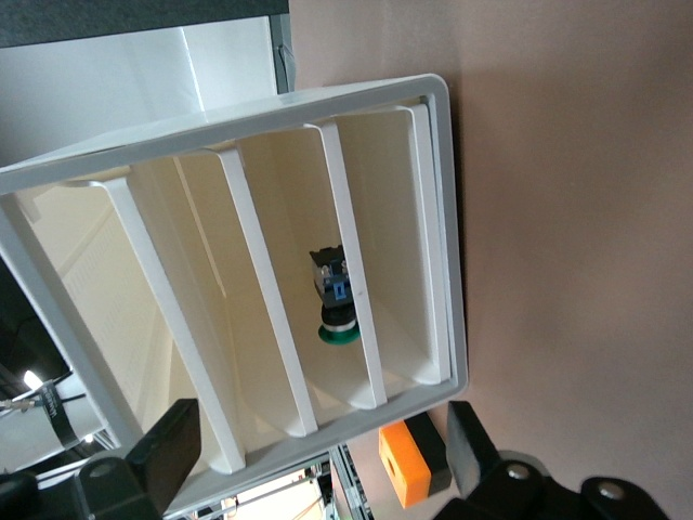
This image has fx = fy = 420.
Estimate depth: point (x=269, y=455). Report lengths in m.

roughly 0.36 meters

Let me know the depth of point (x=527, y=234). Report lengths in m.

roughly 0.26 meters

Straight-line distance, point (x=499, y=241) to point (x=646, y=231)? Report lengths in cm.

roughly 11 centimeters

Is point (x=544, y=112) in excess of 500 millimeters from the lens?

no

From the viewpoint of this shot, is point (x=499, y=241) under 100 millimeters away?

no

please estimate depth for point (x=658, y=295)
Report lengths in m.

roughly 0.19 meters

